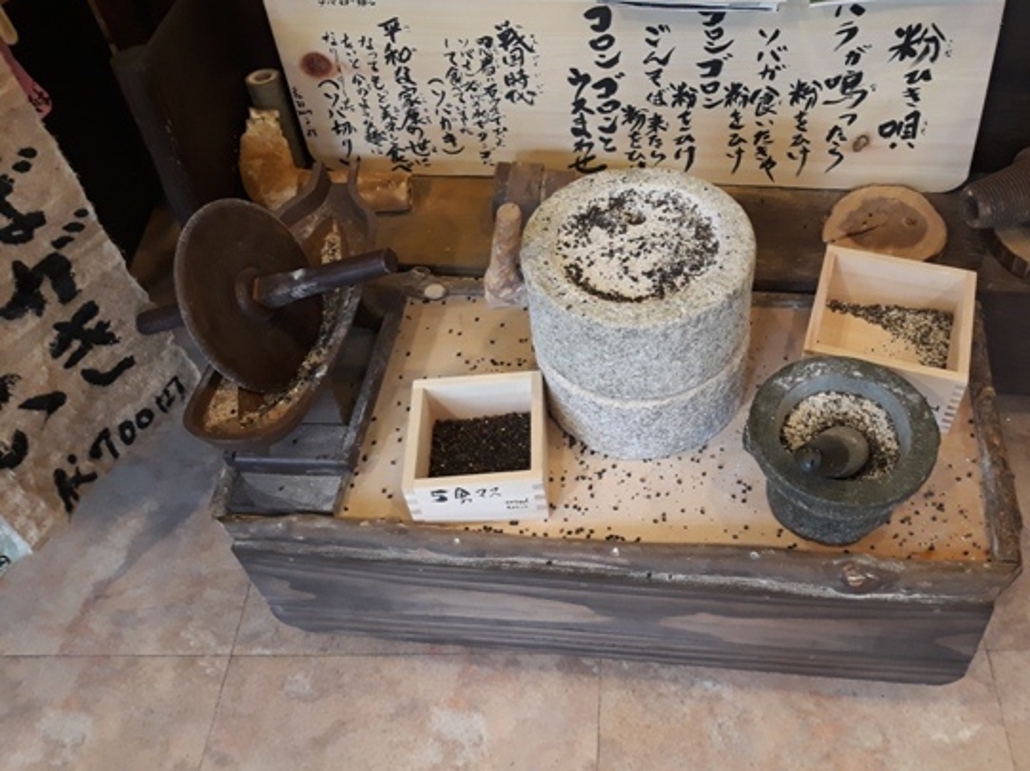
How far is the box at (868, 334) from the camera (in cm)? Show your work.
Edges: (808, 321), (970, 357)
True size parallel to the image plane: about 19.6 cm
Size in the image = sqrt((970 - 808)^2 + (357 - 321)^2) = 166 px
Focal length: about 950 px
Depth = focal length * true size / size in the image = 950 * 19.6 / 166 = 112.2 cm
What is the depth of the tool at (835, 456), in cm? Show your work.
Edges: (743, 443), (940, 443)
True size parallel to the image plane: about 20.5 cm
Size in the image = 940 - 743 = 197 px
Depth = focal length * true size / size in the image = 950 * 20.5 / 197 = 98.9 cm
